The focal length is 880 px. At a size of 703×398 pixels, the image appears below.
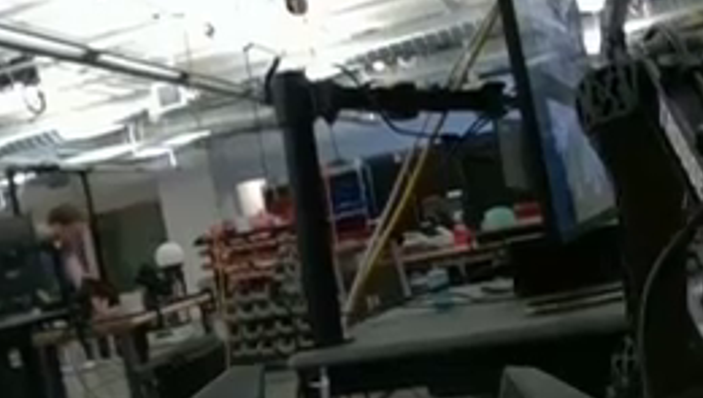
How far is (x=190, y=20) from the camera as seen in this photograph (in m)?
5.265

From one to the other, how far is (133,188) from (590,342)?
14.266 feet

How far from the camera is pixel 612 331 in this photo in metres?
1.051

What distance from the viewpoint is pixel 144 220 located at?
5078 mm

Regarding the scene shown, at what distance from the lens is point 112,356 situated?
4429 mm

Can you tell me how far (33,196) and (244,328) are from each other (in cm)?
154.9

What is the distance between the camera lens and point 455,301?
1.412m

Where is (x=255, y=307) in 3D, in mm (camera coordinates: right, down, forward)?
(-518, 578, 4627)

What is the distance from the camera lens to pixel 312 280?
1.203 meters

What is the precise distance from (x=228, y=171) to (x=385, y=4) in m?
1.385

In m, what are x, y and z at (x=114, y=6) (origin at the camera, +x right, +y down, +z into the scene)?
(-1.387, -1.116, 5.105)

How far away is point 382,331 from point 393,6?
14.139 ft

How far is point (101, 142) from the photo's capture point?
208.53 inches

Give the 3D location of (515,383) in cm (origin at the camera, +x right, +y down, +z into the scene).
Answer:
(1.8, 2.1, 9.8)

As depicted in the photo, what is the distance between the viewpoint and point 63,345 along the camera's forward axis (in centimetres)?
429.6

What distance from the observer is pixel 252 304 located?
4.639 m

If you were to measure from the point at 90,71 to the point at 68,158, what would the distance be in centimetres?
54.5
